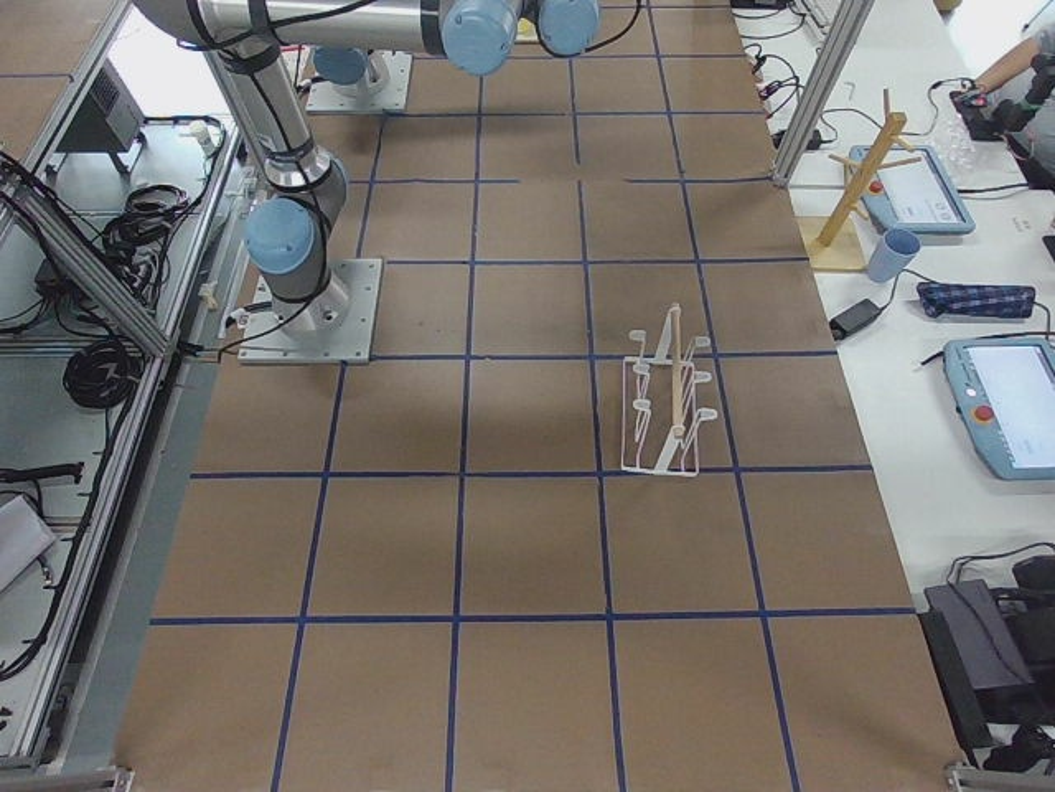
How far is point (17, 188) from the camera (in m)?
1.394
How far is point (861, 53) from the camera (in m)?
1.781
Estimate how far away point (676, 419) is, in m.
0.914
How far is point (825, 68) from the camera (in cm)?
116.5
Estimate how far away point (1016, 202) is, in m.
1.484
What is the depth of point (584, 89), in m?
1.588
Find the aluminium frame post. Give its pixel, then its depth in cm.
(841, 38), 110.9 cm
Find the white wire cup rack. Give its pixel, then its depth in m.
(656, 418), 1.110 m
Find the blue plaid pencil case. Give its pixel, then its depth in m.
(937, 297), 1.304 m
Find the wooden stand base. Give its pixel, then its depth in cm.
(836, 240), 139.6 cm
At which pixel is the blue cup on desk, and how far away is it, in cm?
(897, 246), 131.0 cm
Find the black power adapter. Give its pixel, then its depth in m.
(867, 311), 1.302 m
